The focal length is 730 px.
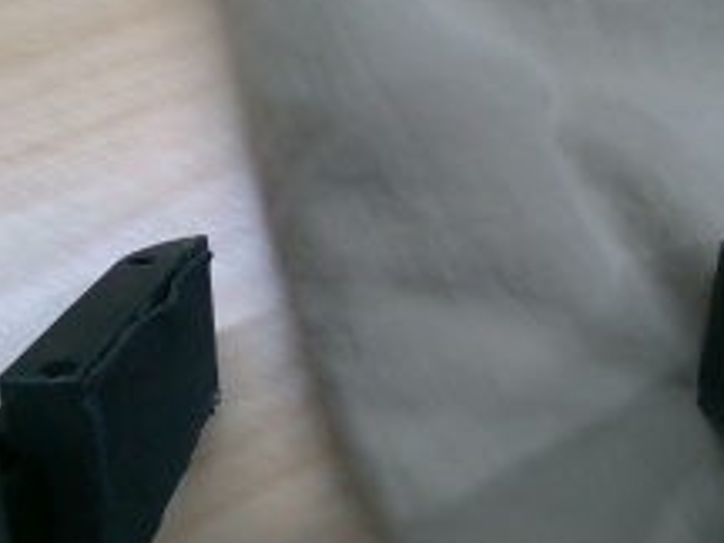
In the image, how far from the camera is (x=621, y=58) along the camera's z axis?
12.3cm

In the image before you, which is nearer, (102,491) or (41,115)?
(102,491)

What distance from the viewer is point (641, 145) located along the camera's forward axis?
0.110 metres

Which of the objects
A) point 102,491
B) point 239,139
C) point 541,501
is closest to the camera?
point 102,491

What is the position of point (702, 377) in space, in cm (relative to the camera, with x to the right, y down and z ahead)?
(4.6, 1.4, 9.6)

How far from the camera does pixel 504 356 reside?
9.6cm

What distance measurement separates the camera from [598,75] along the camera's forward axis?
0.393ft

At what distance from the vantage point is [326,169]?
10.2cm

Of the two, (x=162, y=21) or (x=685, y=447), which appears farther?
(x=162, y=21)

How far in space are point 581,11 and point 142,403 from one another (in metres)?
0.100

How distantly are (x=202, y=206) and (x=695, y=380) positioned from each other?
79 mm

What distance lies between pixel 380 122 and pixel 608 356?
0.045 metres

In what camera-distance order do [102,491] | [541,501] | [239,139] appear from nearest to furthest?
[102,491]
[541,501]
[239,139]

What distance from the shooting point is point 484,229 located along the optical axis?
0.099 meters

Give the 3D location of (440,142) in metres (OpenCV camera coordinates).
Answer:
(0.011, -0.018, 0.101)

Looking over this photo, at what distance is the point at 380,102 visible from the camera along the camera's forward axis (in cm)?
10.2

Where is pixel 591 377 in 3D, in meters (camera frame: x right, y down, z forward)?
(0.031, 0.014, 0.096)

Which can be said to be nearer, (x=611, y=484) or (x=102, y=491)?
(x=102, y=491)

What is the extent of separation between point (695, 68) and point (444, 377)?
75 mm

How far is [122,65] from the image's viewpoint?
0.127 m

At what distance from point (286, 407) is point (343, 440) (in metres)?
0.012

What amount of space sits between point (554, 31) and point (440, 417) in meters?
0.071

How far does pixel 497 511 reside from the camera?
3.49 inches
